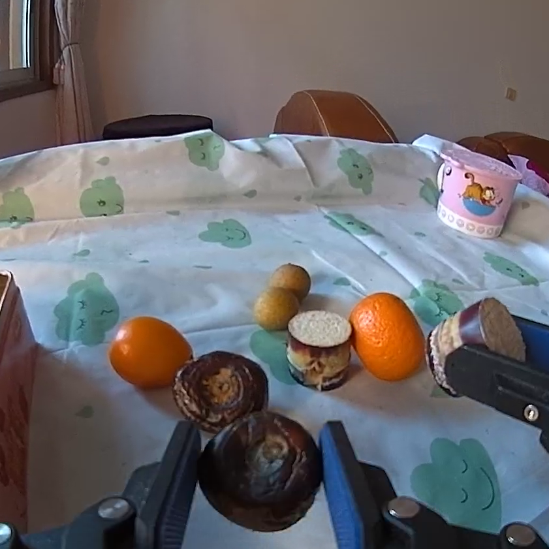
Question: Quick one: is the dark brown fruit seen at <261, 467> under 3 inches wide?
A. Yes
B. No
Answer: A. Yes

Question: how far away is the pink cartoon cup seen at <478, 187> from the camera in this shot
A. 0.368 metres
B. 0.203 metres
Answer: A. 0.368 metres

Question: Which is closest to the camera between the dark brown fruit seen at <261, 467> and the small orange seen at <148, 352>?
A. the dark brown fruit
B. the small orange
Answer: A. the dark brown fruit

